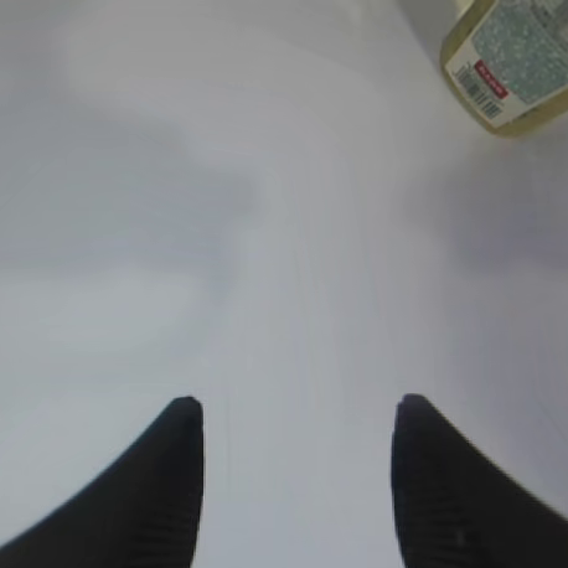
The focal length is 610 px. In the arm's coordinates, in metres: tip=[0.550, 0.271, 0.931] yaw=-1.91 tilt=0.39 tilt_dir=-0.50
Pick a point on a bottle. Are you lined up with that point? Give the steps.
Bottle: at (523, 61)
Going straight down, the gripper lands at: (273, 354)
Gap right in the image ≈ 0.085 m
Gap up in the image ≈ 0.108 m
Image right, in the arm's axes = (cos(yaw), sin(yaw)) = (cos(-1.91), sin(-1.91)) = (-0.333, -0.943)
Image up, in the arm's axes = (-sin(yaw), cos(yaw)) = (0.943, -0.333)
Move = gap right × image right + gap up × image up = 0.085 × (-0.333, -0.943) + 0.108 × (0.943, -0.333) = (0.074, -0.116) m
Target = tip + move = (0.550, 0.271) + (0.074, -0.116) = (0.624, 0.155) m
Distance to move = √(0.074² + (-0.116)²) = 0.138 m
Lined up (within 0.02 m)? 0.138 ≥ 0.02, so no
